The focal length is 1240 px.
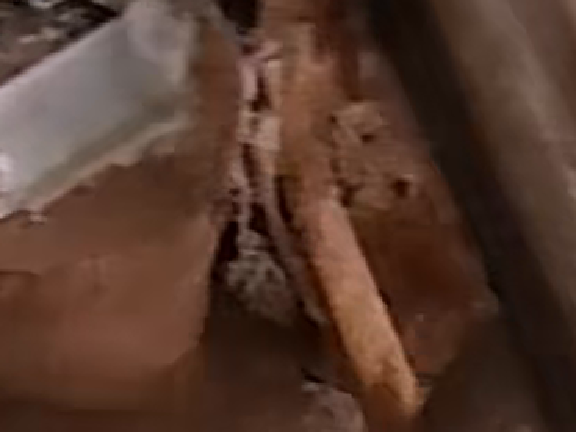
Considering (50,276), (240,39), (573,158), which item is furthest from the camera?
(240,39)

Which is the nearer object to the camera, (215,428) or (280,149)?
(280,149)

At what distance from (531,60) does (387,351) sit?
0.64 meters

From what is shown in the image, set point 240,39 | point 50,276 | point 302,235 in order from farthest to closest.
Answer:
point 302,235
point 240,39
point 50,276

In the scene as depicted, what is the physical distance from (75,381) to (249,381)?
0.20 m

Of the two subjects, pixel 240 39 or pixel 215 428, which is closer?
pixel 240 39

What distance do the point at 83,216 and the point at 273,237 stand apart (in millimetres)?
336

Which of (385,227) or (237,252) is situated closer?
(237,252)

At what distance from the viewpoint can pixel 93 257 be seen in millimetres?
1032

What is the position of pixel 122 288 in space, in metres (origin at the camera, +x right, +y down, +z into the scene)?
(-0.145, 0.064, 1.077)

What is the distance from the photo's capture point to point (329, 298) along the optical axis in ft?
4.02

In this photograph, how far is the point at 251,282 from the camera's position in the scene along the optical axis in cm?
134.7

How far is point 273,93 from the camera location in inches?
48.76

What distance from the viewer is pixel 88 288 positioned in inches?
41.48

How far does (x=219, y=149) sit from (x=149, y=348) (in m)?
0.33

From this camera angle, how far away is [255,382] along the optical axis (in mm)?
1396

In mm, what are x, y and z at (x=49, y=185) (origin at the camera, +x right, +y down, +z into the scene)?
(-196, -25, 1003)

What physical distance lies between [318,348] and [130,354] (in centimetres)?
21.8

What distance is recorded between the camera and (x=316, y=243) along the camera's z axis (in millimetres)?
1261

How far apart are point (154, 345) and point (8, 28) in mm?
397

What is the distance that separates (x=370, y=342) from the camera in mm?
1208

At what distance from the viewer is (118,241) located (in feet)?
3.39

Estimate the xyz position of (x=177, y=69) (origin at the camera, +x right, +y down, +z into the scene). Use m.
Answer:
(-0.091, -0.121, 1.022)
